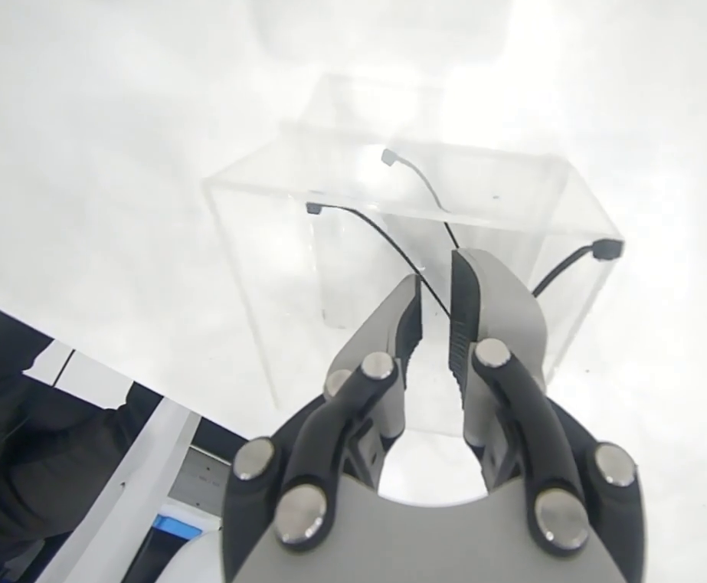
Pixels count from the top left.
Operator: Is the spot at pixel (502, 557) or the spot at pixel (481, 80) the nearer one?
Robot: That would be the spot at pixel (502, 557).
Operator: How far would I have to move to get from the spot at pixel (594, 213) to the spot at pixel (685, 340) in a straight line?
Robot: I'd say 3.1 inches.
Operator: depth from camera for the spot at pixel (685, 340)
Robot: It's about 4.6 inches away.
Operator: Is the spot at pixel (35, 296) less than 20 inches away from where the picture was taken?
Robot: yes
